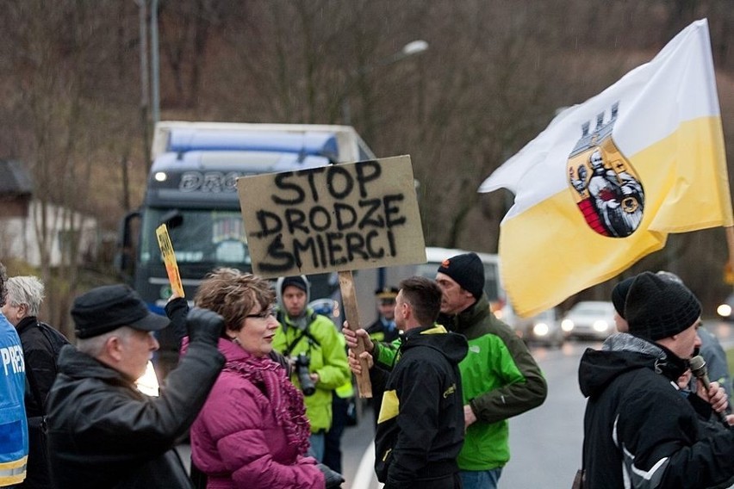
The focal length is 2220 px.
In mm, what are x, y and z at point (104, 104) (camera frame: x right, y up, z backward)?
(-5156, 2752, -43633)

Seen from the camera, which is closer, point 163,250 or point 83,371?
point 83,371

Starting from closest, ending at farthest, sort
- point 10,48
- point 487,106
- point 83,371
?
1. point 83,371
2. point 10,48
3. point 487,106

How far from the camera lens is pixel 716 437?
23.1 feet

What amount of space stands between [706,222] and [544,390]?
3.16 meters

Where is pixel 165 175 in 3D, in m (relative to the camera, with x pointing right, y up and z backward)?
(-2.52, 0.87, -27.83)

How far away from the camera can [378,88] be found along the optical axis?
66.9m

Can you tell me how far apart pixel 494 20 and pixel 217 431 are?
71828mm

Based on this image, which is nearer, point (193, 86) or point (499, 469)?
point (499, 469)

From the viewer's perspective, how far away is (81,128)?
38272 millimetres

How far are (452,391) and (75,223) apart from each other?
32372 mm

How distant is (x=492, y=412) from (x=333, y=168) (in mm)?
1762

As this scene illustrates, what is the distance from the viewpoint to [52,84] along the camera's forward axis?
35.4 m

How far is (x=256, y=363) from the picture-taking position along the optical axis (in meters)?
8.40

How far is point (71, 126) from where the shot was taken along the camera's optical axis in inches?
1453

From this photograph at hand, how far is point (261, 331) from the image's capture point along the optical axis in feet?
28.0

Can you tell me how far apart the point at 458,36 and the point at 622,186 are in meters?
67.1

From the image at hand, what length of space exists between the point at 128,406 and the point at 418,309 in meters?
3.14

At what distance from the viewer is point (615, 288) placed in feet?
32.0

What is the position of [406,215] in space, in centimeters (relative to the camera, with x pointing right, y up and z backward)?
(18, 13, -1001)

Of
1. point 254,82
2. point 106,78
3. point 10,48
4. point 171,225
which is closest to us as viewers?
point 171,225

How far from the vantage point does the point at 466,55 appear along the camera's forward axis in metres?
76.7
